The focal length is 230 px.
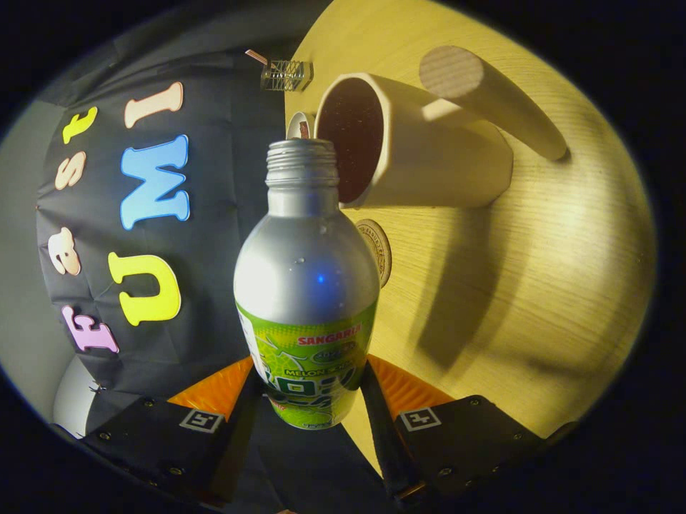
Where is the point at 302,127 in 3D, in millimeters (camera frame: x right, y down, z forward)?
(-76, -322, 428)

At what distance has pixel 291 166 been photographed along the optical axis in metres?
0.08

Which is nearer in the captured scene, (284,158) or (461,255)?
(284,158)

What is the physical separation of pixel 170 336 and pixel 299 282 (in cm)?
93.7

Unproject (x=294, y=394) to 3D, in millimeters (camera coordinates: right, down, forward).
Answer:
(-22, 78, 96)

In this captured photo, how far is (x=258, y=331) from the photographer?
3.24 inches

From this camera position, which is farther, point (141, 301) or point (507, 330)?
point (141, 301)

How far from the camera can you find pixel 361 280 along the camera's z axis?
86 mm

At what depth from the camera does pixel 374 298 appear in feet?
0.31

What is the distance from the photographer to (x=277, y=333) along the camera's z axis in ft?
0.26

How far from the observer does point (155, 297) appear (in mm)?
643

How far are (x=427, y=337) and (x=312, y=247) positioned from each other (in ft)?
0.74

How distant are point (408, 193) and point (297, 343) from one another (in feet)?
0.32

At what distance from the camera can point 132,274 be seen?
60.4 cm

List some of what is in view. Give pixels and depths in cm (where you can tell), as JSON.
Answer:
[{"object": "bottle", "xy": [306, 285], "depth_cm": 7.6}, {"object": "coaster", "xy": [378, 250]}, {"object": "cup", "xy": [420, 153], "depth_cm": 9.5}]

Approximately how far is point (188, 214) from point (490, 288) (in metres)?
0.84

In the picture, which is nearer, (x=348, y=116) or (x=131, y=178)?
(x=348, y=116)

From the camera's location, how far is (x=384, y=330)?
0.32m
